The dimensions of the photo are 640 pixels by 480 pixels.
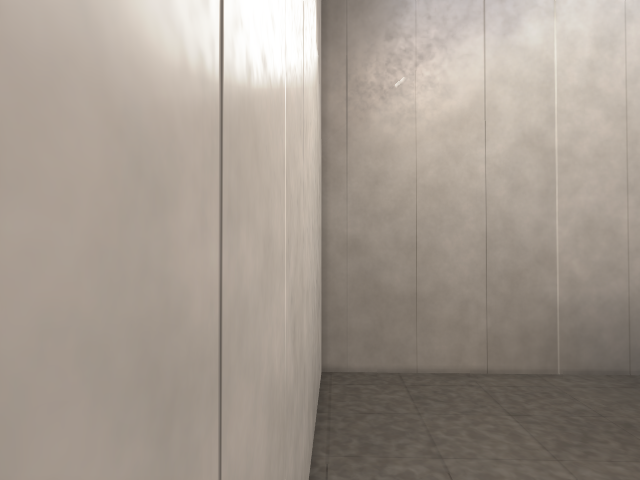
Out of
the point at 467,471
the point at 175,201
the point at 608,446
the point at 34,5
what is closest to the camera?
the point at 34,5

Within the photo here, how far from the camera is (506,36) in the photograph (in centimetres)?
223.0

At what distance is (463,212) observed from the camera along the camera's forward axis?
7.289 ft

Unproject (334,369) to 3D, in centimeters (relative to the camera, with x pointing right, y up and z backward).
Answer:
(7.6, -67.6, -223.2)

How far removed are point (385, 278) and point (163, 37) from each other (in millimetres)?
2101

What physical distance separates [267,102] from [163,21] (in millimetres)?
297

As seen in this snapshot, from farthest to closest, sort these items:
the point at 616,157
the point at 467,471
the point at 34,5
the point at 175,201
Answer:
the point at 616,157
the point at 467,471
the point at 175,201
the point at 34,5

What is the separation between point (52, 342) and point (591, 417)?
78.35 inches

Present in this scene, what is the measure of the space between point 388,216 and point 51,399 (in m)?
2.170

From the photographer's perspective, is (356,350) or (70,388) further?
(356,350)

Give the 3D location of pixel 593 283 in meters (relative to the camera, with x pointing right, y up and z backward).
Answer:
(1.402, -0.223, -2.190)

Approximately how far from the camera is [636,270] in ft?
7.164

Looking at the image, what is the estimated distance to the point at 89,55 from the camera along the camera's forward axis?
0.134 m

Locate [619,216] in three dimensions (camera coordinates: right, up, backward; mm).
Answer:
(1536, 120, -2191)

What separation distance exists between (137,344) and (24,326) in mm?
63

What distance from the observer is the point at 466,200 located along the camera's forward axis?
2222 mm

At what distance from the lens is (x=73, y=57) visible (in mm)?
126

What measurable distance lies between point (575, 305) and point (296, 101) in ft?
6.598

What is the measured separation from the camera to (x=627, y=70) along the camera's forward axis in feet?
7.228

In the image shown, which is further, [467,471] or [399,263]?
[399,263]

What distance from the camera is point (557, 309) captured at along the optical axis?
7.201 feet

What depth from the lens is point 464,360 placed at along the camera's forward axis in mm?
2208
